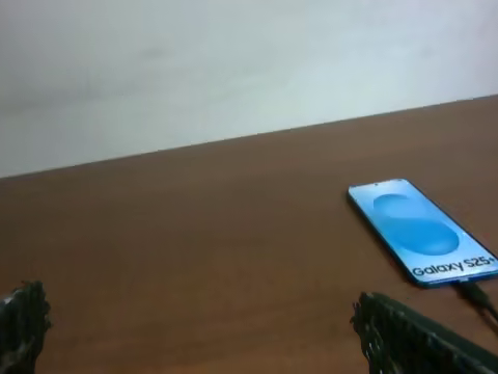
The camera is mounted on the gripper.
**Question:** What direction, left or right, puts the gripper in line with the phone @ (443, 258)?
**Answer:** right

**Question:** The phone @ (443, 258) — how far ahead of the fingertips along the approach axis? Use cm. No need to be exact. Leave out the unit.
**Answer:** 17

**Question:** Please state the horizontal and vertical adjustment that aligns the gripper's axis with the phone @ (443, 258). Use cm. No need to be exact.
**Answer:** right 21, down 12

